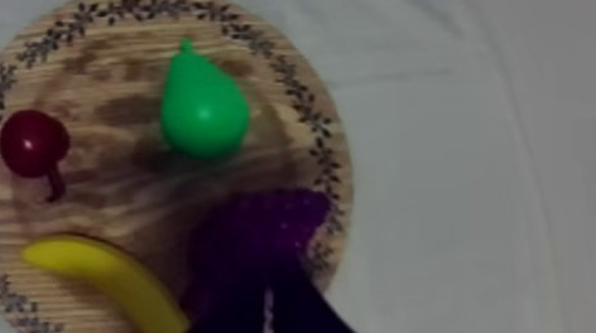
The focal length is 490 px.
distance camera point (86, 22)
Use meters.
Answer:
around 0.343 m
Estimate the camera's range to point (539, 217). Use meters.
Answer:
around 0.458 m
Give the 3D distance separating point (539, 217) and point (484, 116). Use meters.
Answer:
around 0.121 m
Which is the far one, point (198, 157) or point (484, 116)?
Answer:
point (484, 116)
